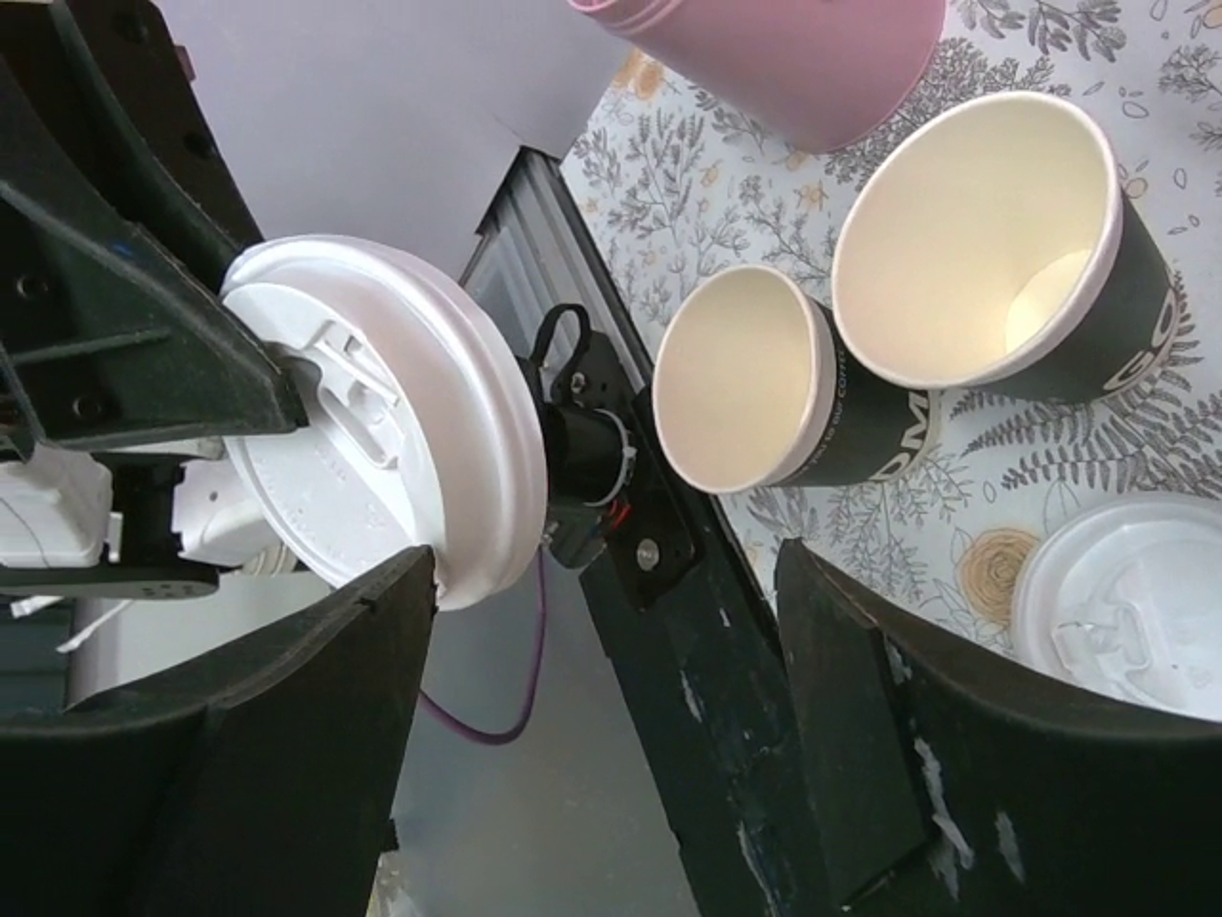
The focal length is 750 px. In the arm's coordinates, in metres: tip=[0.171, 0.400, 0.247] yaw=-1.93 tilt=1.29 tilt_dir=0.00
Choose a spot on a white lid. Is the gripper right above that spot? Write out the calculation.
White lid: pixel (1117, 610)
Where the gripper would land: (1048, 604)
Error right in the image ≈ 0.021 m
Error up in the image ≈ -0.003 m
Image right, in the arm's axes = (cos(yaw), sin(yaw)) = (cos(-1.93), sin(-1.93)) = (-0.352, -0.936)
Image up, in the arm's axes = (-sin(yaw), cos(yaw)) = (0.936, -0.352)
Move = error right × image right + error up × image up = 0.021 × (-0.352, -0.936) + (-0.003) × (0.936, -0.352) = (-0.010, -0.019) m
Goal = tip + move = (0.171, 0.400) + (-0.010, -0.019) = (0.161, 0.381) m
Distance to move = √((-0.010)² + (-0.019)²) = 0.021 m
Lined up (within 0.02 m)? 0.021 ≥ 0.02, so no
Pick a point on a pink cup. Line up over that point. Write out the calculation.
Pink cup: pixel (821, 71)
Where the gripper would land: (1048, 604)
Error right in the image ≈ -0.051 m
Error up in the image ≈ 0.246 m
Image right, in the arm's axes = (cos(yaw), sin(yaw)) = (cos(-1.93), sin(-1.93)) = (-0.352, -0.936)
Image up, in the arm's axes = (-sin(yaw), cos(yaw)) = (0.936, -0.352)
Move = error right × image right + error up × image up = -0.051 × (-0.352, -0.936) + 0.246 × (0.936, -0.352) = (0.248, -0.039) m
Goal = tip + move = (0.171, 0.400) + (0.248, -0.039) = (0.419, 0.361) m
Distance to move = √(0.248² + (-0.039)²) = 0.251 m
Lined up already (within 0.02 m)? 0.251 ≥ 0.02, so no
